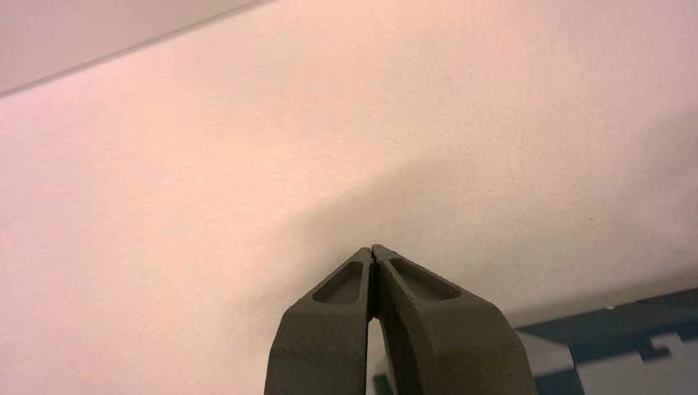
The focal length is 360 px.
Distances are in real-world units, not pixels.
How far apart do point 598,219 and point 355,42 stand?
27.5cm

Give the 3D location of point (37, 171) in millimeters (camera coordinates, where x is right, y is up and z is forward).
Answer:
(-286, 24, 325)

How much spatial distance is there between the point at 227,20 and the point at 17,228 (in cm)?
27.1

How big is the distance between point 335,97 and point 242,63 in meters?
0.099

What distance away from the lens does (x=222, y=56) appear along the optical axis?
34.9 centimetres

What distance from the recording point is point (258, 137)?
32.8cm

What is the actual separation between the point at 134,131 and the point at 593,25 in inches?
18.02

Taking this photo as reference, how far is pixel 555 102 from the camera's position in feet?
1.087

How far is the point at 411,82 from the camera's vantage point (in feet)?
1.110

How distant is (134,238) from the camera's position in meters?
0.309

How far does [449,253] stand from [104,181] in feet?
1.033

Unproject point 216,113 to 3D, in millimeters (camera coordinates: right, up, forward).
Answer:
(-123, 80, 335)

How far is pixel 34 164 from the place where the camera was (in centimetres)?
32.6

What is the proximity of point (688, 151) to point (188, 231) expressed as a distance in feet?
1.478

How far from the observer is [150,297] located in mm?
297

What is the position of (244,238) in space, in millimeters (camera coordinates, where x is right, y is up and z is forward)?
(-89, -35, 307)

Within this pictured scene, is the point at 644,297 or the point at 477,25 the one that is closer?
the point at 644,297

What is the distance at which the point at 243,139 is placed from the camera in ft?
1.077

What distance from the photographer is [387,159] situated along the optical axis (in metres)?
0.321
